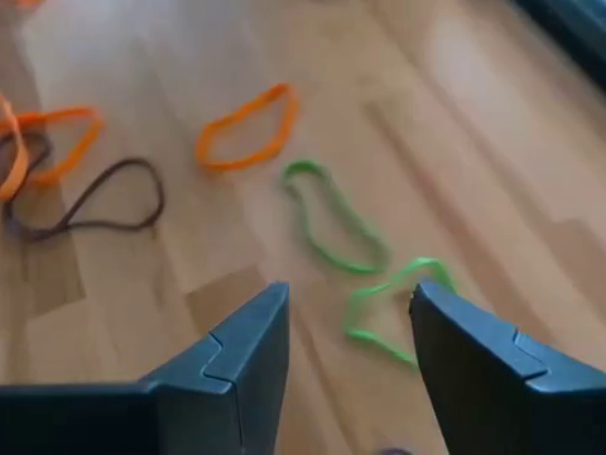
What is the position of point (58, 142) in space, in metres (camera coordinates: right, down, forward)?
(-0.142, -0.050, 0.242)

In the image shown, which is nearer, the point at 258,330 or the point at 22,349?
the point at 258,330

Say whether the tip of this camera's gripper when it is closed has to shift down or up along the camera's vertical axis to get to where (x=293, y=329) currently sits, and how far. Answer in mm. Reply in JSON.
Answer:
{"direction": "down", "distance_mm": 29}

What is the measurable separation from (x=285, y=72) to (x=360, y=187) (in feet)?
0.311

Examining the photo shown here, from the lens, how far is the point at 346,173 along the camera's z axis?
228 millimetres

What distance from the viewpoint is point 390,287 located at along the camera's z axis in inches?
7.88

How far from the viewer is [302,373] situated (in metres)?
0.185

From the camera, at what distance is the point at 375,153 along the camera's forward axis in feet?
0.766

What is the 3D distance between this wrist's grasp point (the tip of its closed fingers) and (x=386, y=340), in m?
0.091

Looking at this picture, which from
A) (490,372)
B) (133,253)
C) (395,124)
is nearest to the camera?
(490,372)

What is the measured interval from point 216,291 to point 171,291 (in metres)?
0.022

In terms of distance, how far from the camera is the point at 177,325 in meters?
0.196

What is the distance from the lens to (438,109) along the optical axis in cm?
24.6

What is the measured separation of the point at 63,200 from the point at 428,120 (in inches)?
8.33

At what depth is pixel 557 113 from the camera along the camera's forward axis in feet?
0.793

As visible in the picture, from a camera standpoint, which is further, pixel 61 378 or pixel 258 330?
pixel 61 378

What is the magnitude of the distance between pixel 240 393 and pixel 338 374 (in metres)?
0.136

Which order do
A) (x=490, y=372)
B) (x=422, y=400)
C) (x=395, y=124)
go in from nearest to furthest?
(x=490, y=372)
(x=422, y=400)
(x=395, y=124)

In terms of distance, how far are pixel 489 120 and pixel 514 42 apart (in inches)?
2.82

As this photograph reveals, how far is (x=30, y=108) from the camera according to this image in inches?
9.98

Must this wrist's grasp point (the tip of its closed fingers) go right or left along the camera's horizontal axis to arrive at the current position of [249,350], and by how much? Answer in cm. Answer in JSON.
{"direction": "left", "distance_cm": 2.3}

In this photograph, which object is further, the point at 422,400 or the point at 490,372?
the point at 422,400

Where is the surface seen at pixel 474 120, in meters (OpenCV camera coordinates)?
(0.103, -0.064, 0.241)

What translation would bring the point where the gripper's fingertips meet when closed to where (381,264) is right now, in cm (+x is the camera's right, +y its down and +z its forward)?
(2.5, 0.0, 9.7)

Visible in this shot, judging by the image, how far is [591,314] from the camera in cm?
19.1

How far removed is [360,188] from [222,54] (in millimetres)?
132

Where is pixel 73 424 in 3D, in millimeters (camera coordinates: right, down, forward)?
(-19, 17, 35)
